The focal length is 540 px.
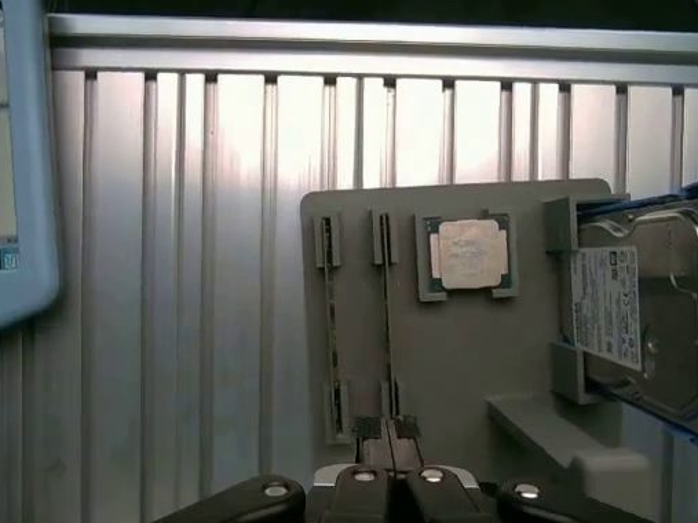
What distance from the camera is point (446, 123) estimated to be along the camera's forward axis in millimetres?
369

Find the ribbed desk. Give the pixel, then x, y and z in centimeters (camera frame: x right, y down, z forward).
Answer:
(182, 274), at (-11.2, 0.9, 36.4)

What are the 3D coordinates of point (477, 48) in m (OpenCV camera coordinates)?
(0.087, -0.144, 0.368)

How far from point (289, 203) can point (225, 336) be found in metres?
0.100

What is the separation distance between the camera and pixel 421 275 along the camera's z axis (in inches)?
13.67

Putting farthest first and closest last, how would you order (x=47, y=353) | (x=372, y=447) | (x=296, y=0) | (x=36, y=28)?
(x=296, y=0), (x=47, y=353), (x=36, y=28), (x=372, y=447)

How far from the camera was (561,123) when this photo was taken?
37.1 cm

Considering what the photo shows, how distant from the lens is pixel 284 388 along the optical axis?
1.189 feet

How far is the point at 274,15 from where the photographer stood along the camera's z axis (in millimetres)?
1115

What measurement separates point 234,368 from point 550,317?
213 millimetres

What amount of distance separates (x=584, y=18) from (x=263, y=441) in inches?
46.39

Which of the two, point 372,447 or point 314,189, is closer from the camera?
point 372,447

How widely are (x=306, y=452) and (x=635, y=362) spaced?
8.29 inches

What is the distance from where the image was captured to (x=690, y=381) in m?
0.229

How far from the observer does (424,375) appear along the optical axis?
0.356 meters

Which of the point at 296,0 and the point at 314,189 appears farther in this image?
the point at 296,0

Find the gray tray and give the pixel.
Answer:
(485,357)

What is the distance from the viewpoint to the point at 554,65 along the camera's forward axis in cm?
37.0

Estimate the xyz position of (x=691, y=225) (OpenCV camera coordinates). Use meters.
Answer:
(0.143, -0.015, 0.225)
